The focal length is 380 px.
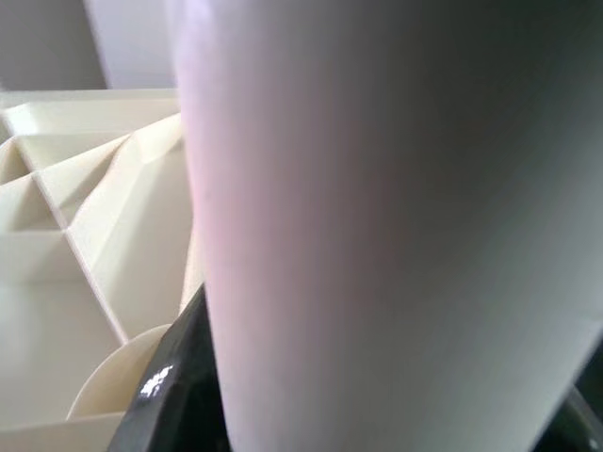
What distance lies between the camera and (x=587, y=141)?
0.04 m

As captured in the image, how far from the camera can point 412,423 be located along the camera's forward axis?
61 mm

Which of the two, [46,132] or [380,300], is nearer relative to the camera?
[380,300]

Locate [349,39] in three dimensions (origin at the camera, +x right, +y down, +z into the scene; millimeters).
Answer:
(5, -19, 40)

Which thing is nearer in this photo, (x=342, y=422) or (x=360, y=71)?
(x=360, y=71)

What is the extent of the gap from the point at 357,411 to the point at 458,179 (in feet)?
0.13

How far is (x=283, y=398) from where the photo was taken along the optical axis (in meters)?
0.06

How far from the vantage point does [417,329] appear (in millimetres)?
53

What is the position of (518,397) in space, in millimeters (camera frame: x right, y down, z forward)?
(35, 28, 60)

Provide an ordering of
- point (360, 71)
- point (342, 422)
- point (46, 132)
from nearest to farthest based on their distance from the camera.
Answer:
point (360, 71)
point (342, 422)
point (46, 132)

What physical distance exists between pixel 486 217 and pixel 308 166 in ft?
0.07

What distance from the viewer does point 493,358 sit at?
55 millimetres

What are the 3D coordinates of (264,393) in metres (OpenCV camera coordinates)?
(-0.006, 0.028, 0.062)

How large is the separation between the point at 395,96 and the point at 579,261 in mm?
34

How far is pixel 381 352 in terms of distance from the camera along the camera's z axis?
0.180 feet

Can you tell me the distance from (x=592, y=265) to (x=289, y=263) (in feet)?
0.14

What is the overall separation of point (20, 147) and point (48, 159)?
0.105 ft

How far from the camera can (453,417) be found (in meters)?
0.06

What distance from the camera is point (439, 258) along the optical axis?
0.05m

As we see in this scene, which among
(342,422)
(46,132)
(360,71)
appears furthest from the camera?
(46,132)

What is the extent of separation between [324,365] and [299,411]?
0.01 m

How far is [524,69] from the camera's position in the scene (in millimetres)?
40

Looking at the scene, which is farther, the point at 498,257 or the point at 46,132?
the point at 46,132
